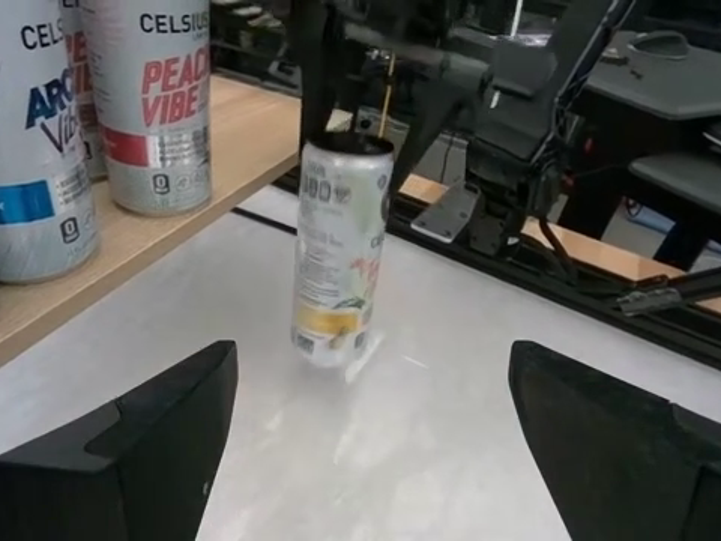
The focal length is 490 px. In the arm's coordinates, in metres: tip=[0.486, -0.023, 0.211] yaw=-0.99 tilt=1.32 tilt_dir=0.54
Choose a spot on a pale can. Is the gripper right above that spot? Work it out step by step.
Pale can: at (337, 247)
Spot straight below the gripper: below the picture
Gap right in the picture ≈ 0.008 m
Gap up in the picture ≈ 0.176 m
Picture right, in the arm's axes = (cos(yaw), sin(yaw)) = (cos(-0.99), sin(-0.99)) = (0.549, -0.836)
Picture up, in the arm's axes = (-sin(yaw), cos(yaw)) = (0.836, 0.549)
Move = gap right * picture right + gap up * picture up = 0.008 * (0.549, -0.836) + 0.176 * (0.836, 0.549) = (0.152, 0.090) m
Goal = tip + move = (0.486, -0.023) + (0.152, 0.090) = (0.638, 0.067) m
Length of the move = sqrt(0.152^2 + 0.090^2) = 0.177 m
Lined up (within 0.02 m)? 0.177 >= 0.02, so no
